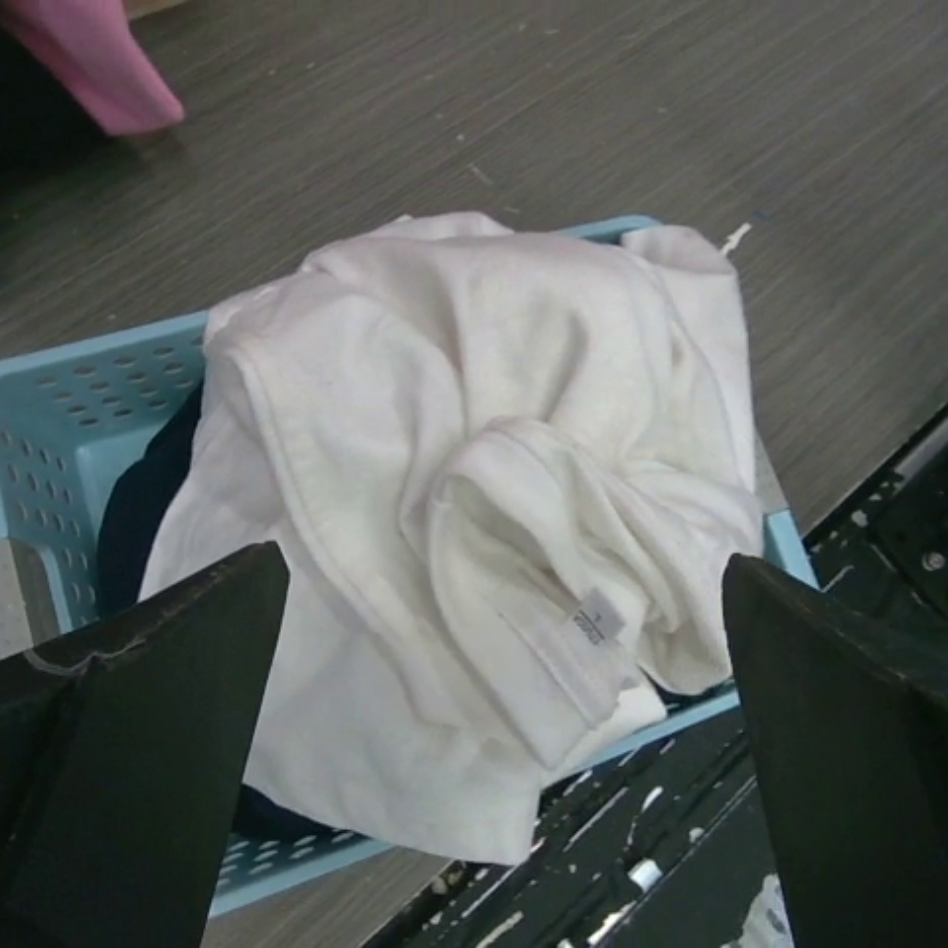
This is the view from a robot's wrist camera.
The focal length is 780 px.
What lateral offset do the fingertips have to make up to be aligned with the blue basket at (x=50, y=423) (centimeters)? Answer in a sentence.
I need to move sideways to line up with the blue basket at (x=50, y=423), and the move is 19.0 cm to the left.
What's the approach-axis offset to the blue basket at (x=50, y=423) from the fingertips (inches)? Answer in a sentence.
In the pointing direction, the distance still to close between the jaws and the blue basket at (x=50, y=423) is 5.4 in.
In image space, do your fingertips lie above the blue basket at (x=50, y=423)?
No.
